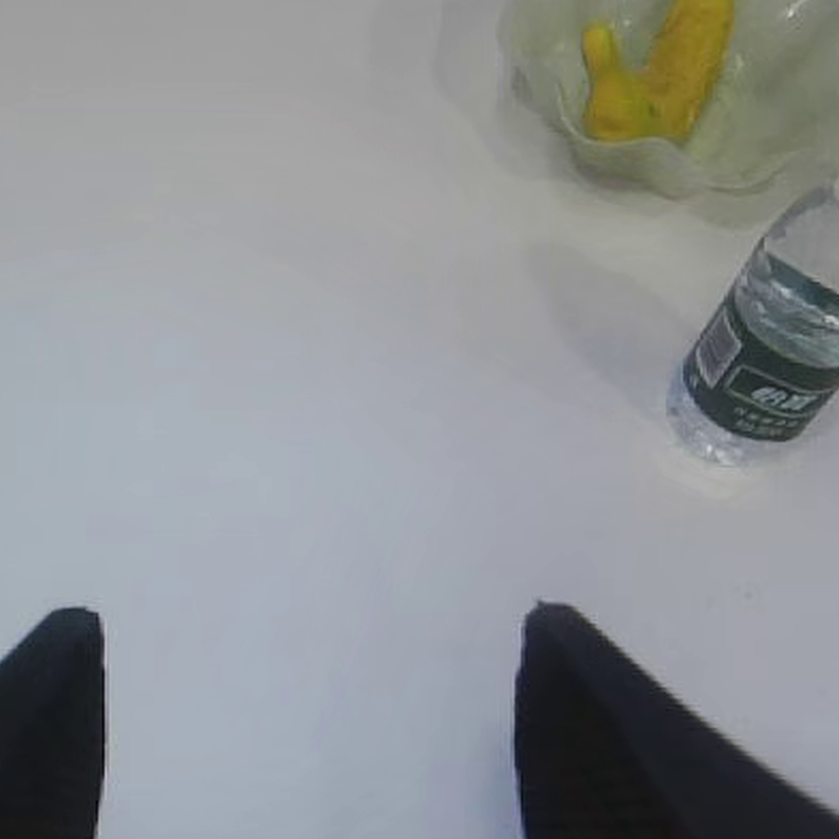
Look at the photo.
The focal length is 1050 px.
Would moving the gripper 50 centimetres in its pointing direction leave it still before the bottle at pixel column 829, row 280? (yes/no)
Answer: no
Could you work out how far sideways the hand must move to line up with the bottle at pixel column 829, row 280? Spell it out.
Answer: nineteen centimetres to the right
